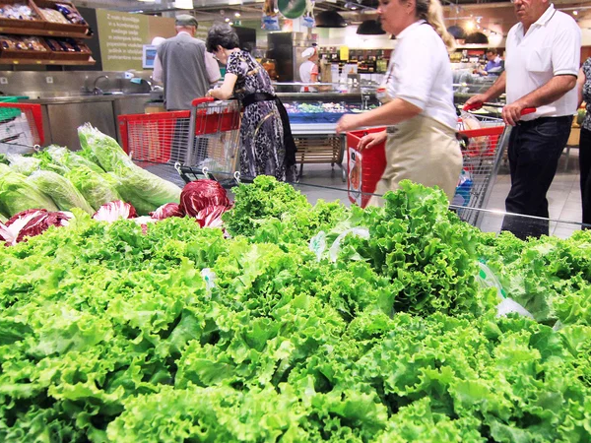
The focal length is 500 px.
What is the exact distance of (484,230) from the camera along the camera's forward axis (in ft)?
6.89

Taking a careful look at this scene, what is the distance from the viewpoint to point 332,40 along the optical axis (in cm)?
2072

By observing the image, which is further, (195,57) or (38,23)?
(38,23)

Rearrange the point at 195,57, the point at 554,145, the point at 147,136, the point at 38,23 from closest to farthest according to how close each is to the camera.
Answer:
1. the point at 554,145
2. the point at 147,136
3. the point at 195,57
4. the point at 38,23

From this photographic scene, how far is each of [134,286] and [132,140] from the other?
3060mm

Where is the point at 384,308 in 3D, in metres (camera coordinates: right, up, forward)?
(0.22, -0.21, 1.20)

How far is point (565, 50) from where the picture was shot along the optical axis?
2619mm

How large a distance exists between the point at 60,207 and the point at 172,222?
96 centimetres

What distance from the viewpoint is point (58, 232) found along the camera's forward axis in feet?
5.61

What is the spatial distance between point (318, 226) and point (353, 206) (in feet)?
0.60

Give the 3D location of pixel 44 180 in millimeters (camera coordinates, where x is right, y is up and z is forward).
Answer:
(-1134, 186, 2360)

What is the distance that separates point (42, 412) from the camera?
96 centimetres

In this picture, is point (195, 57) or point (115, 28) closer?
point (195, 57)

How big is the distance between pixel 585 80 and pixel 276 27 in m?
7.52

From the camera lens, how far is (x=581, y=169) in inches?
145

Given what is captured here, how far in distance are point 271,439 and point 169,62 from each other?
5810 millimetres

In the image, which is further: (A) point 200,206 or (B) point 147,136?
(B) point 147,136

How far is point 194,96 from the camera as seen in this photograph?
20.3ft

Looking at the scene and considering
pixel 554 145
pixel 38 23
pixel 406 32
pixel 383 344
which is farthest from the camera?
pixel 38 23

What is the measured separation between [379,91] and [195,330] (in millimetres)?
1869

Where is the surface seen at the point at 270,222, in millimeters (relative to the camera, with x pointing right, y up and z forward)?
(-82, -5, 1672)

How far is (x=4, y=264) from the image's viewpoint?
1440 millimetres

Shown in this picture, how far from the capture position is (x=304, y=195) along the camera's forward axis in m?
2.13
